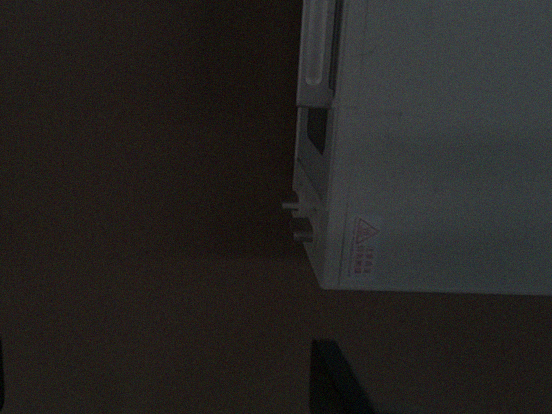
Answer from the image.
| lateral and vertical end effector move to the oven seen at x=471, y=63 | Right by 0.197 m and up by 0.093 m |
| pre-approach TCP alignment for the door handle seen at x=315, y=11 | Right by 0.091 m and up by 0.131 m |
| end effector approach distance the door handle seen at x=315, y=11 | 0.235 m |
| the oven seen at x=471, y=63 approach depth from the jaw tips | 0.220 m |
